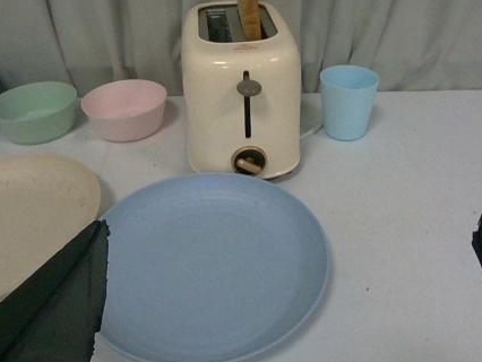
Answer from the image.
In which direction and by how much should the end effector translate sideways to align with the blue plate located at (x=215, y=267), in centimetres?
Left 2.9 cm.
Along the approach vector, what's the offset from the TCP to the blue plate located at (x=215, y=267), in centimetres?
~21.7 cm.
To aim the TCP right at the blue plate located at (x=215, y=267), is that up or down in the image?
Down.
